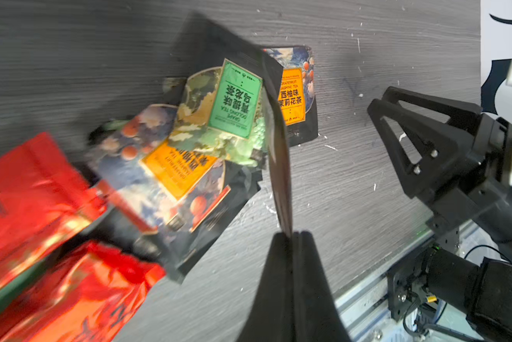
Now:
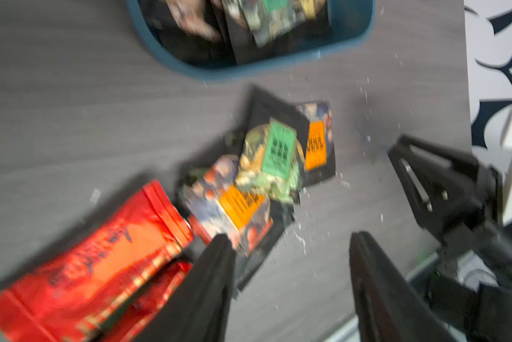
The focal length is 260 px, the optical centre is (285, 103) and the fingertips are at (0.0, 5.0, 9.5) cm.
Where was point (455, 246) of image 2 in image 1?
[449, 216]
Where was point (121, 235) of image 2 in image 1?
out of view
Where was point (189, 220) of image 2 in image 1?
[100, 187]
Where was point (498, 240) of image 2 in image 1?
[504, 205]
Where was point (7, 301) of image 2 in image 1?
out of view
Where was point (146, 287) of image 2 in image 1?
[37, 275]
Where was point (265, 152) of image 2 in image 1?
[215, 102]
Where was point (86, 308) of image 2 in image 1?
out of view
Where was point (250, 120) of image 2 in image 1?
[196, 60]
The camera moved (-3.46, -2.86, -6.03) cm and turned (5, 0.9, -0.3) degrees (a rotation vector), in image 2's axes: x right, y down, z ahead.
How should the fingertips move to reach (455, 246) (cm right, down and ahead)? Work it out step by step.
In image 1: (449, 216)
Lens distortion: small
With the camera's turn undone = (449, 216) rotated by (-5, -0.9, 0.3) degrees = (450, 244)
Parallax in x = 450 - 455 = -5 px, too small to triangulate
Depth ≈ 23.0 cm
Right of the camera ≈ 15.1 cm
Down from the camera ≈ 11.9 cm
From the fingertips = (right, down, depth) - fingertips = (15.1, 11.9, 23.0) - (0.0, 5.0, 9.5) = (15.1, 6.9, 13.5) cm
Would the fingertips close on that exact spot? no
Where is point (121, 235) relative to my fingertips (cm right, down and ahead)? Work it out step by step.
In image 1: out of view, so can't triangulate
Depth ≈ 18.0 cm
Right of the camera ≈ -11.4 cm
Down from the camera ≈ 8.6 cm
From the fingertips = (right, down, depth) - fingertips = (-11.4, 8.6, 18.0) - (0.0, 5.0, 9.5) = (-11.4, 3.6, 8.5) cm
Would the fingertips close on that exact spot? no
